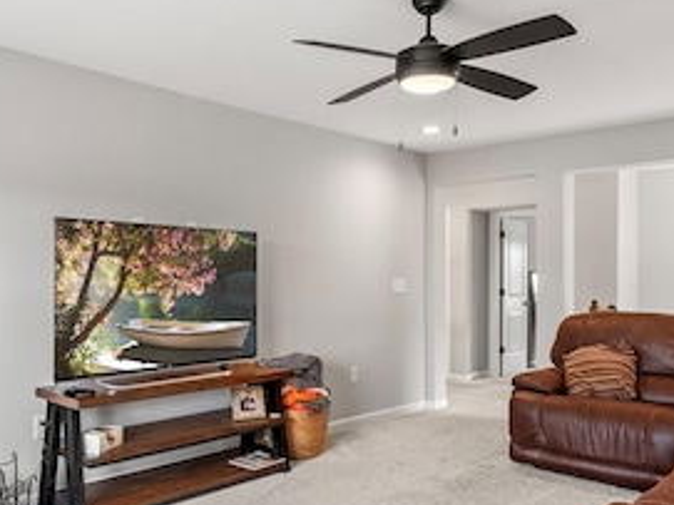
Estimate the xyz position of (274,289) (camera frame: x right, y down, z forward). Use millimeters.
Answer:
(-496, 285, 4915)

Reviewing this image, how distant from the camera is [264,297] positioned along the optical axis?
4.84 m

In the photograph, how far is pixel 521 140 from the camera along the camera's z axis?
6.10 metres

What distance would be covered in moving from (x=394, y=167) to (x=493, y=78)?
9.67 ft

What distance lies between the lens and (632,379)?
4434 mm

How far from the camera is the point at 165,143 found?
4.18 metres

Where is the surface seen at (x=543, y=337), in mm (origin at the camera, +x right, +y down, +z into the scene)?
(1699, 730, 5863)

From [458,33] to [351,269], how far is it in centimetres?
257

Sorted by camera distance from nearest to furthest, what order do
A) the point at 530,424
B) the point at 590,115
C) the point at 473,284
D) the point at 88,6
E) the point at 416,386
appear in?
the point at 88,6
the point at 530,424
the point at 590,115
the point at 416,386
the point at 473,284

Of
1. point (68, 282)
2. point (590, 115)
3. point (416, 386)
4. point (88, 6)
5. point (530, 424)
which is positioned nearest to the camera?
point (88, 6)

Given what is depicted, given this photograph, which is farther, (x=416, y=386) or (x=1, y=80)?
(x=416, y=386)

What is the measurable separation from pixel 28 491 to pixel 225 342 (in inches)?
56.8

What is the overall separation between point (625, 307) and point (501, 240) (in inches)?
77.0

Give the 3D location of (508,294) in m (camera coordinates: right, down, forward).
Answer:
(2.18, 0.58, 9.07)

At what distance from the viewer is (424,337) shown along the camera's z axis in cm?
641

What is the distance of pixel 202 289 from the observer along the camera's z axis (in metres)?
4.05

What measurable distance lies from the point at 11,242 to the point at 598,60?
11.1 ft

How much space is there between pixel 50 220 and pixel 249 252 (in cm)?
134

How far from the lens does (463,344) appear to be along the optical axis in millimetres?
8523

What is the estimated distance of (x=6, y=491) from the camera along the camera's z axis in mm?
3148

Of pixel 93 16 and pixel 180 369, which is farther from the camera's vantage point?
pixel 180 369

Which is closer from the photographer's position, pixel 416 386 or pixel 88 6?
pixel 88 6

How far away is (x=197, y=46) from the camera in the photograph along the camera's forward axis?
11.3ft
